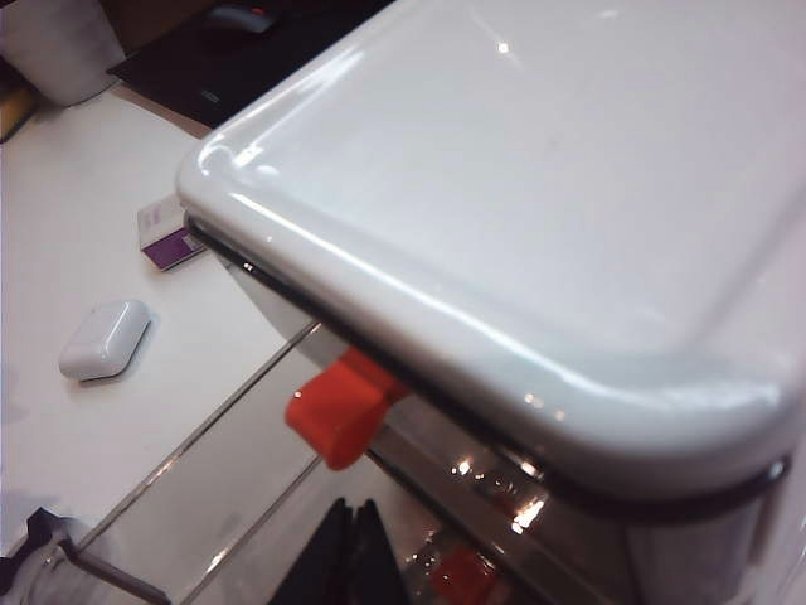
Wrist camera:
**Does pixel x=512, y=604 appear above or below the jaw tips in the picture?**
Below

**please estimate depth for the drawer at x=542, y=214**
0.082 m

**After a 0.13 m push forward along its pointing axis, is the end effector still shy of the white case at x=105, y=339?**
Yes

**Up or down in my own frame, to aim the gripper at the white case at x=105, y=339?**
Down

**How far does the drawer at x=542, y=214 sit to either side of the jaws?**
Right by 0.027 m

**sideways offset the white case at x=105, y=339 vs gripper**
Left by 0.177 m

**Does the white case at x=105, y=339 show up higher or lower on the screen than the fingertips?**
Higher

